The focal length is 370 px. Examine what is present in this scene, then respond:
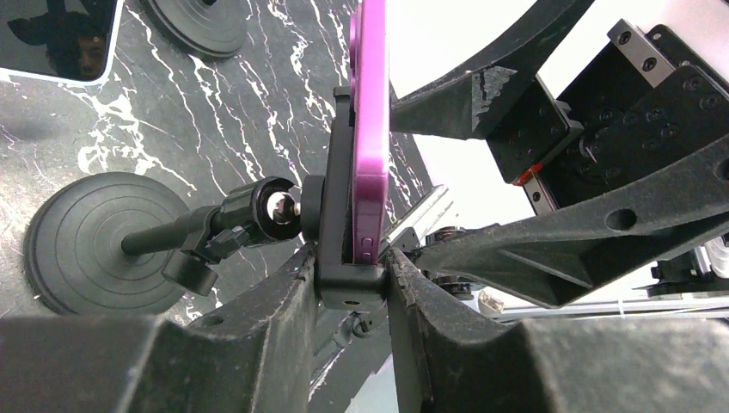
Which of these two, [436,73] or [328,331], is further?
[436,73]

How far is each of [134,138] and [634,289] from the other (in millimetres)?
783

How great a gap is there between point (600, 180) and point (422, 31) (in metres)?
0.565

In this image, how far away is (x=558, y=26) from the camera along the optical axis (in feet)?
0.589

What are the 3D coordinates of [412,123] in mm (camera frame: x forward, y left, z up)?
(216, -32, 50)

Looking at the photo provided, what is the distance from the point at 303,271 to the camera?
114mm

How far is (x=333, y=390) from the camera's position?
408 millimetres

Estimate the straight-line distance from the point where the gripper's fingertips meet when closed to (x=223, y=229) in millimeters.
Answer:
91

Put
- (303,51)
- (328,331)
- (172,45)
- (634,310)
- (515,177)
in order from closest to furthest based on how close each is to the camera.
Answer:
(515,177) → (172,45) → (328,331) → (303,51) → (634,310)

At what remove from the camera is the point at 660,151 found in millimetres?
148

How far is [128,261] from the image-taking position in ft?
0.904

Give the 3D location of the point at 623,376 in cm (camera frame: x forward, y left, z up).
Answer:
(3.1, -2.2, -1.4)

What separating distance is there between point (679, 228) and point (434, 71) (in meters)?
0.596

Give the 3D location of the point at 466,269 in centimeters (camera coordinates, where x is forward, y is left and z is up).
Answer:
(16.8, -4.9, -2.7)

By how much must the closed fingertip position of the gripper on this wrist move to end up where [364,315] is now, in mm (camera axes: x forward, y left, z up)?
(315, -11, -114)

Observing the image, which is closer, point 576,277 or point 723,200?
point 723,200

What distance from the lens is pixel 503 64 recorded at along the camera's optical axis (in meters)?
0.193

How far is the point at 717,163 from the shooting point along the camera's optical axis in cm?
11.8

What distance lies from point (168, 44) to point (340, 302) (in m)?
0.335

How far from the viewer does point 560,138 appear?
0.632 ft

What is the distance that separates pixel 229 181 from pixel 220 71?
4.74 inches

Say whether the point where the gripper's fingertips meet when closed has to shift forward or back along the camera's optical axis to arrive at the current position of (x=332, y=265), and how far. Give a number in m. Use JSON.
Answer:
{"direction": "back", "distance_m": 0.025}

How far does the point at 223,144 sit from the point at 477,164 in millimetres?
495

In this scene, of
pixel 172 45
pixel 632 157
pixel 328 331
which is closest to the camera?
pixel 632 157

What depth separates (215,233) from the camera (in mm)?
208

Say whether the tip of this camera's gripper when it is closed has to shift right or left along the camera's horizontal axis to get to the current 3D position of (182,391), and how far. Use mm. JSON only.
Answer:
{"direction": "left", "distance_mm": 19}

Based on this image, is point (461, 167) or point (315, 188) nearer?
point (315, 188)
